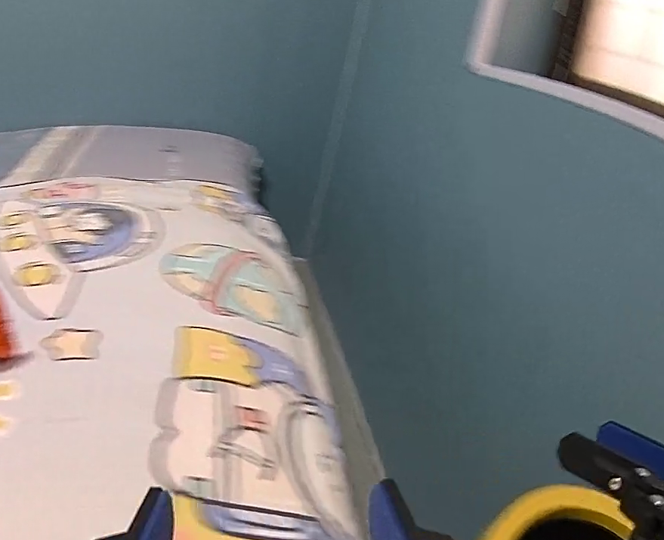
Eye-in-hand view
the spot at (251, 208) distance from viewpoint = 91.4 cm.
distance between the spot at (84, 438) and the spot at (118, 527) = 8.4 cm.
camera depth of the spot at (282, 11) = 141.3 cm.
the spot at (501, 522) depth (from camera) = 28.8 cm.
closer to viewer the spot at (118, 527) vs the spot at (84, 438) = The spot at (118, 527).
